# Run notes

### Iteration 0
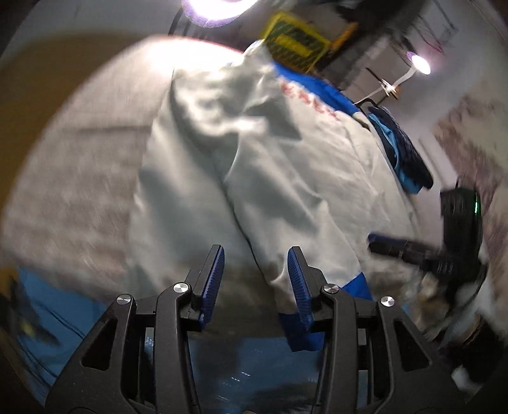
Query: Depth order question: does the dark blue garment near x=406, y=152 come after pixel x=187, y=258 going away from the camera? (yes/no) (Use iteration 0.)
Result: yes
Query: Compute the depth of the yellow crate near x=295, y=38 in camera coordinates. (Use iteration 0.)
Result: 79.4 cm

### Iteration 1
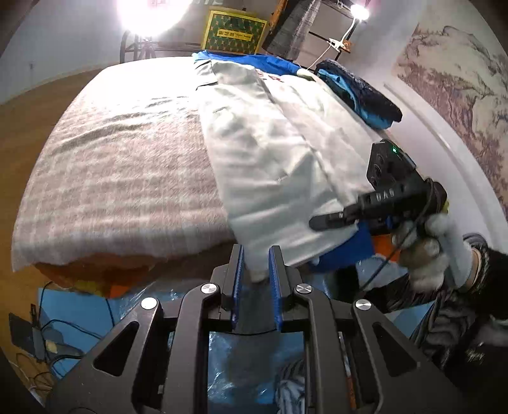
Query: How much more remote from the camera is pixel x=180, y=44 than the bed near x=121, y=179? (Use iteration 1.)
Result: 66.6 cm

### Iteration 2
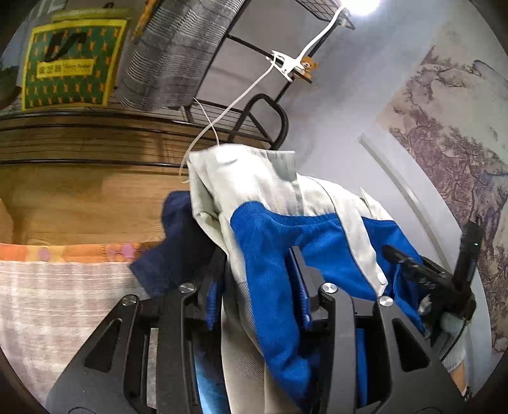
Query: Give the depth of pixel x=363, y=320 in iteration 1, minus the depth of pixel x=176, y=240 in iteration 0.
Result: -11.9 cm
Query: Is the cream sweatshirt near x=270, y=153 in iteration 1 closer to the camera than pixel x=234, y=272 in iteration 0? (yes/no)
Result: no
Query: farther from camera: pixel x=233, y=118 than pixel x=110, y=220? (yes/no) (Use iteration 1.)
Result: yes
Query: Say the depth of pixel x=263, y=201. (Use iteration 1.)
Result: 21.4 cm
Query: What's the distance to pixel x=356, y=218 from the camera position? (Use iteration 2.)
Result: 16.8 cm
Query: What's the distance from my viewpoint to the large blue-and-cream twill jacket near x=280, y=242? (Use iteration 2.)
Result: 10.6 cm
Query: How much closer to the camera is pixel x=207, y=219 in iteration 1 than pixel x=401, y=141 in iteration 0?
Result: 34.8 cm
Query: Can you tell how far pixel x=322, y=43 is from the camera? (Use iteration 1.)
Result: 121.4 cm
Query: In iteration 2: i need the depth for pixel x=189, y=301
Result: 7.1 cm
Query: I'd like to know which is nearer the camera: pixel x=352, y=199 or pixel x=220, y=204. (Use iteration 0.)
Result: pixel x=220, y=204
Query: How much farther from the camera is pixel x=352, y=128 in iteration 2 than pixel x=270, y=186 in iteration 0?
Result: 62.9 cm
